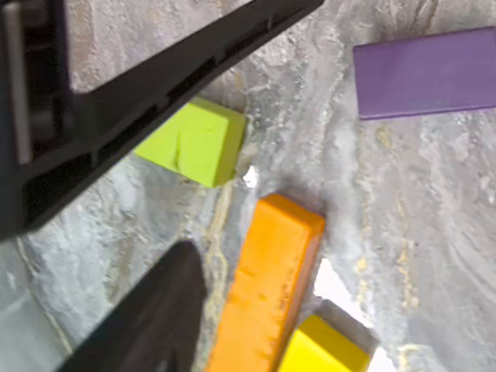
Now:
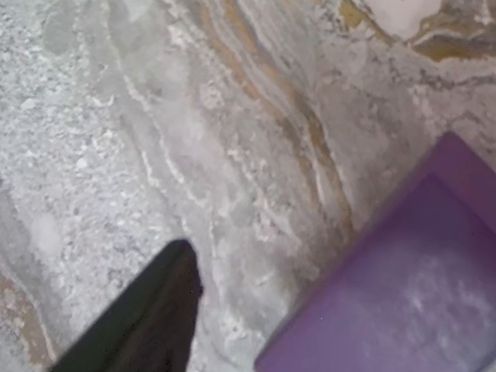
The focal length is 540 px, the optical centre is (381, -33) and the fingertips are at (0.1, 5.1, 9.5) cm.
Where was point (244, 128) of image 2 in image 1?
out of view
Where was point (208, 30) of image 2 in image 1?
out of view
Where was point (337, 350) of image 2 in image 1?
[396, 66]
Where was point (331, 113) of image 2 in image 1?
out of view
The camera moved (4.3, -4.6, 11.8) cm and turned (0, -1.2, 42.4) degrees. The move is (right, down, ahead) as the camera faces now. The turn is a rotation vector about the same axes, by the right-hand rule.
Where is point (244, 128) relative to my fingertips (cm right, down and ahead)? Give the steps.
Match in image 1: out of view, so can't triangulate
Depth by eye ≈ 12.2 cm
Right of the camera ≈ -3.1 cm
Down from the camera ≈ 3.4 cm
Offset = (right, down, depth) - fingertips = (-3.1, 3.4, 12.2) - (0.1, 5.1, 9.5) = (-3.2, -1.7, 2.7) cm
Would the fingertips close on that exact spot? no
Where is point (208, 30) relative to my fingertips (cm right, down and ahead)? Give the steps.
Match in image 1: out of view, so can't triangulate
Depth by eye ≈ 12.2 cm
Right of the camera = (x - centre x) * depth / focal length = (208 - 381) * 12.2 / 540 = -3.9 cm
Down from the camera = (y - centre y) * depth / focal length = (30 - (-33)) * 12.2 / 540 = 1.4 cm
Offset = (right, down, depth) - fingertips = (-3.9, 1.4, 12.2) - (0.1, 5.1, 9.5) = (-4.0, -3.7, 2.7) cm
Would the fingertips close on that exact spot? no
